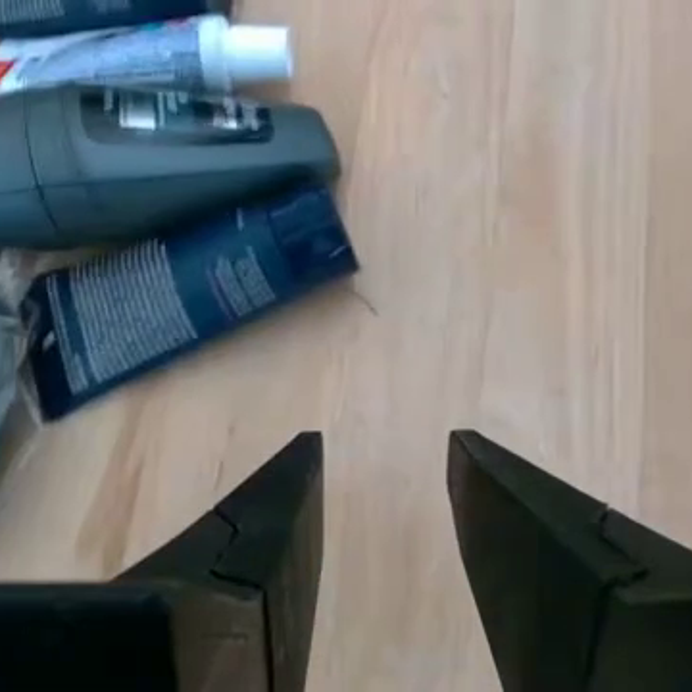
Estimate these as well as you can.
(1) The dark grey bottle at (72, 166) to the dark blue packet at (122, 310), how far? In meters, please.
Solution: 0.041 m
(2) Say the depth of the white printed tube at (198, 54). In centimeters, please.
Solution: 18.9 cm
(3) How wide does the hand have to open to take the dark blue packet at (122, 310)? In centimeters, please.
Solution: 3.2 cm
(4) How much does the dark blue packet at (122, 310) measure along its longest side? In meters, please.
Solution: 0.100 m
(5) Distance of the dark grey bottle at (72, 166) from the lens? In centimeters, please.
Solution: 15.6 cm
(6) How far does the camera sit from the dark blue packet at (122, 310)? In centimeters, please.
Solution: 17.6 cm
